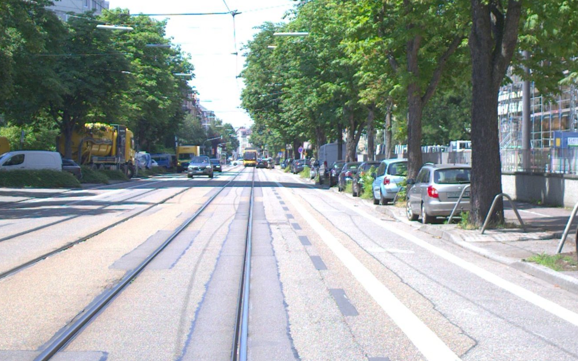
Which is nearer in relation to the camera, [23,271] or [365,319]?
[365,319]

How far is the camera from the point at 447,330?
44.2 feet

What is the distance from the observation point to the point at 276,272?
65.0 feet

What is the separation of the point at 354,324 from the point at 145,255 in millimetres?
9581

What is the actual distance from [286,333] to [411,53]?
1378 inches

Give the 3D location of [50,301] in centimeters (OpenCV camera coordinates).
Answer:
(-246, 123, 1555)

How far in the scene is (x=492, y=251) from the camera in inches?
1035

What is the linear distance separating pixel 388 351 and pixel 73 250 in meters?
12.7

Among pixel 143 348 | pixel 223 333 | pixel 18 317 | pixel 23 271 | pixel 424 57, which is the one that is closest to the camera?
pixel 143 348

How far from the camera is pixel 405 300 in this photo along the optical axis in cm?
1616

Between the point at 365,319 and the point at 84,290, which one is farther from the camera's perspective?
the point at 84,290

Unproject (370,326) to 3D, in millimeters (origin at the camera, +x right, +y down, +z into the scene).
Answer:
(721, 1288, 13444)

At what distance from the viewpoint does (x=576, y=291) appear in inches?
728

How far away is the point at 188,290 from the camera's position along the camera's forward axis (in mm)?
17066

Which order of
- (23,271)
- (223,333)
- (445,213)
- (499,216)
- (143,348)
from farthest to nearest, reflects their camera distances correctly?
(445,213) → (499,216) → (23,271) → (223,333) → (143,348)

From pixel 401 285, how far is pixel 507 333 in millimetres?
4728

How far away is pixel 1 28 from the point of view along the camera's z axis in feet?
157

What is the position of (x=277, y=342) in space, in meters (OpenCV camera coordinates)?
(-0.10, 1.31, 12.33)

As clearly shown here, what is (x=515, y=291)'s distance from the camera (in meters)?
18.1

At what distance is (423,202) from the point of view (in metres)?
39.8

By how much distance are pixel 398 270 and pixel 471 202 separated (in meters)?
16.1

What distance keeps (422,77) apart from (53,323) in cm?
3235
